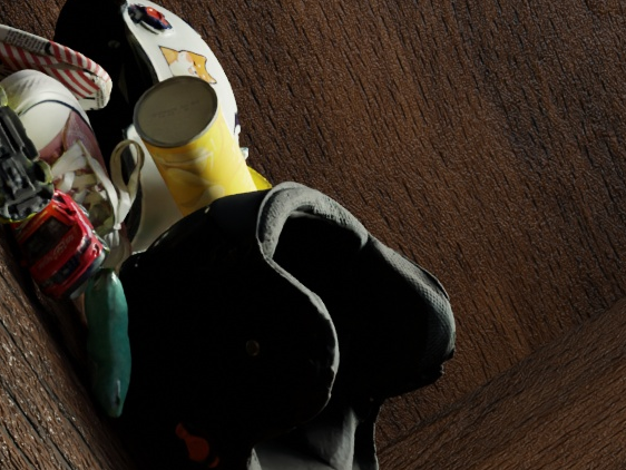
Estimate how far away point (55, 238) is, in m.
0.667
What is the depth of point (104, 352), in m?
0.652
